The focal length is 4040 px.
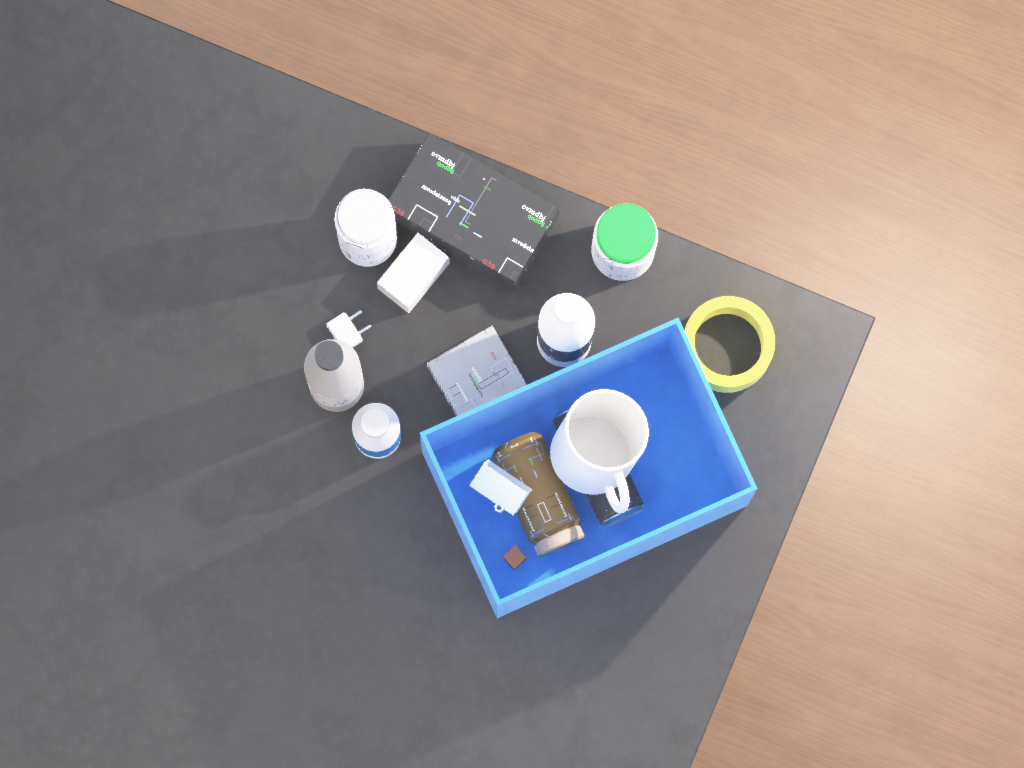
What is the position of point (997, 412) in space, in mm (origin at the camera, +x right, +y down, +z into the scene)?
(627, 37, 5217)

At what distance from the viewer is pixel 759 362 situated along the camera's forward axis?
4.40 meters

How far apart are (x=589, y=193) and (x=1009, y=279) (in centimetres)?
55.6

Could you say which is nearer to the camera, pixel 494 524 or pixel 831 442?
pixel 494 524

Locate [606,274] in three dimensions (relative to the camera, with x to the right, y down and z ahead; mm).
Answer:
(104, -120, 4441)

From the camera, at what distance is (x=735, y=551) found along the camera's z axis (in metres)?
4.42

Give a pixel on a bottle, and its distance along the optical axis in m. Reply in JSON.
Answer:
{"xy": [565, 329], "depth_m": 4.266}

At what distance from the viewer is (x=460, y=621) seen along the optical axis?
440.4 centimetres

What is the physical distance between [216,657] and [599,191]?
110.5 centimetres

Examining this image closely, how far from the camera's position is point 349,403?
439.7 centimetres

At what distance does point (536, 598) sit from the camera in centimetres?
437.8

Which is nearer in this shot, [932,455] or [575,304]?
[575,304]

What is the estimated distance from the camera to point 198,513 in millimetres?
4418

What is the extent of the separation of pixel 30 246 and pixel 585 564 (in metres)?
0.73

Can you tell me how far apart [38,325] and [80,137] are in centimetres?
21.5

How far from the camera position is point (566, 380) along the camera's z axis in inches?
170.78

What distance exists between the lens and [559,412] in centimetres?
438.9
